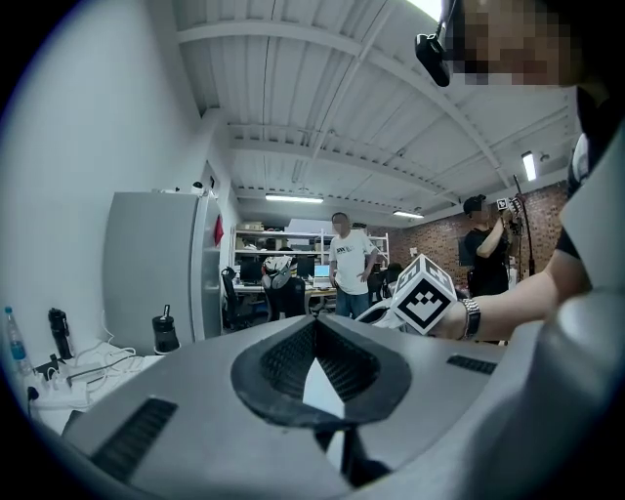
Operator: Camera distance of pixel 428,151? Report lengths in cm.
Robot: about 182.2 cm
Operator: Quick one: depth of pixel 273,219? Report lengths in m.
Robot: about 4.031 m
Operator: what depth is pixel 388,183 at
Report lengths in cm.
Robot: about 296.4 cm
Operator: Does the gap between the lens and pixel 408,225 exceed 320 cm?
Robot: yep
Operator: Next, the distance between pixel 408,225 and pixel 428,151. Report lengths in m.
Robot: about 3.320 m
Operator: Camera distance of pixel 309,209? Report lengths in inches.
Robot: about 154.7 in
